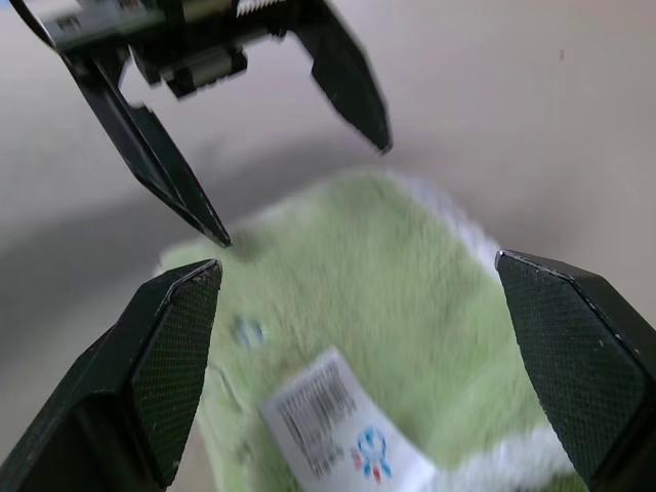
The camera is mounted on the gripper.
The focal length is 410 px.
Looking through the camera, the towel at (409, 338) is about 0.16 meters away.
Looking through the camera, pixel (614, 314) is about 0.07 meters away.
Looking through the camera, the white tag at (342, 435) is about 0.14 meters away.
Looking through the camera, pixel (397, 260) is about 0.18 meters away.
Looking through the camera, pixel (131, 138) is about 0.14 meters away.
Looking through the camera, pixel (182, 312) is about 0.08 meters away.
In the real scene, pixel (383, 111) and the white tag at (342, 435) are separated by 0.13 meters, point to point.
